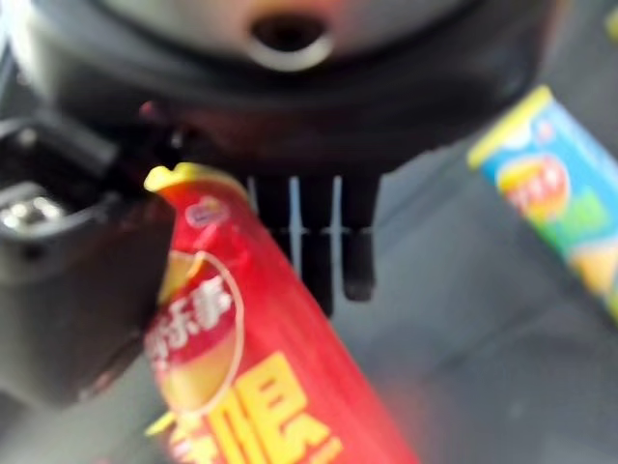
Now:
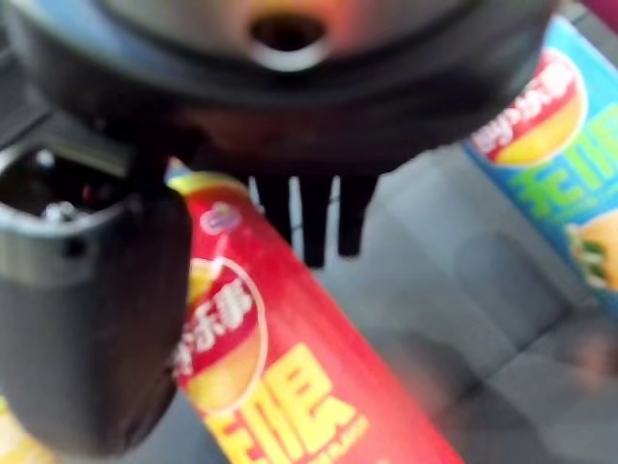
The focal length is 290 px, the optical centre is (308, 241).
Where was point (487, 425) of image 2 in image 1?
[529, 358]
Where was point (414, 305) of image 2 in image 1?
[486, 277]
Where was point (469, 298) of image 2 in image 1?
[532, 271]
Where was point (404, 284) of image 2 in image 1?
[478, 263]
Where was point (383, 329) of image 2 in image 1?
[462, 293]
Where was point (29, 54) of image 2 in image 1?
on the gripper
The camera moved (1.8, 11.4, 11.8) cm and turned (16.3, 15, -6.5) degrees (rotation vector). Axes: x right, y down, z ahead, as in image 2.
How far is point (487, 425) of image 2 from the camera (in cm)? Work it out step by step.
In image 1: (529, 358)
Lens distortion: small
Without the rotation = (529, 358) rotated by (-16.3, -15, 6.5) degrees = (434, 463)
Disparity in x = 434 − 487 = -53 px
Pixels from centre = 434 − 308 = 126 px
Depth = (focal length × move right − pixels from centre × move ahead) / disparity = (290 × 1.8 − 126 × 11.8) / (-53) = (522 − 1486.8) / (-53) = -964.8 / (-53) = 18.2 cm
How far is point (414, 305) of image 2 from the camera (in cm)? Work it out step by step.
In image 1: (486, 277)
Lens distortion: small
Without the rotation = (486, 277) rotated by (-16.3, -15, 6.5) degrees = (395, 373)
Disparity in y = 373 − 305 = 68 px
Pixels from centre = 373 − 241 = 132 px
Depth = (focal length × move down − pixels from centre × move ahead) / disparity = (290 × 11.4 − 132 × 11.8) / 68 = (3306 − 1557.6) / 68 = 1748.4 / 68 = 25.7 cm
